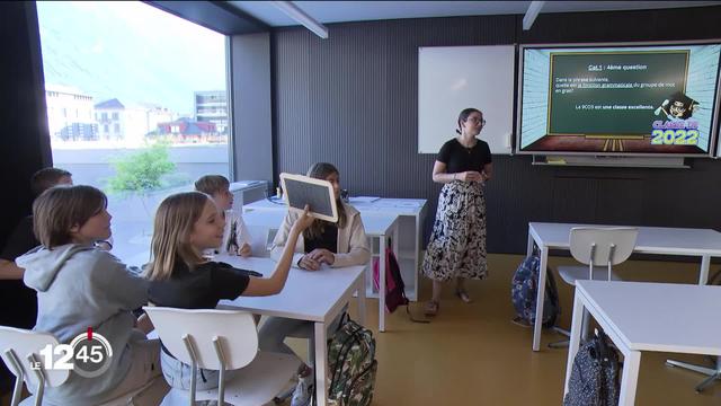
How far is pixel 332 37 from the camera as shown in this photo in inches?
169

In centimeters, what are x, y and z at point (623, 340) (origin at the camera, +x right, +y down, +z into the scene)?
(73, 38, 126)

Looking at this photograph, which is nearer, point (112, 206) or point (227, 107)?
point (112, 206)

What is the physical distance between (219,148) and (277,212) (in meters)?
1.38

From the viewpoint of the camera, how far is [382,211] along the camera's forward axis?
3.19 metres

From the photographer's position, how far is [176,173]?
327 centimetres

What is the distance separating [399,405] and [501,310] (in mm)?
1315

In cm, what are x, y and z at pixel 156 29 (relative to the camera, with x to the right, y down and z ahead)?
(-104, -88, 231)

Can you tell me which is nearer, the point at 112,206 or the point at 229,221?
the point at 229,221

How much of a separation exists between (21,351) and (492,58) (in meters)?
3.83

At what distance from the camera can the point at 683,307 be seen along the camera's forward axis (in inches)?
57.5

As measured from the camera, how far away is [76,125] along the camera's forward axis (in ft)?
7.33

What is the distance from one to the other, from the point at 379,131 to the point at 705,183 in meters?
2.88

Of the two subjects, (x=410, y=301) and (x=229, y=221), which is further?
(x=410, y=301)

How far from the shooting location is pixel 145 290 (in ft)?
4.30

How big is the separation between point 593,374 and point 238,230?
5.21ft

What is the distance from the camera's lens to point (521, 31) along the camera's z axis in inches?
155

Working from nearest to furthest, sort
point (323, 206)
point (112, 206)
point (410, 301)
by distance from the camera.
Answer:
point (323, 206)
point (112, 206)
point (410, 301)

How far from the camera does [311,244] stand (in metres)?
1.97

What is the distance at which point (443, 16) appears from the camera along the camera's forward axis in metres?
4.05

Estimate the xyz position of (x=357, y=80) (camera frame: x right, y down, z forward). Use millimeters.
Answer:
(-27, -1164, 4324)

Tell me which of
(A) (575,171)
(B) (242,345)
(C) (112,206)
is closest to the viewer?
(B) (242,345)

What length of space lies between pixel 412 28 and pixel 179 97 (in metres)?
2.15
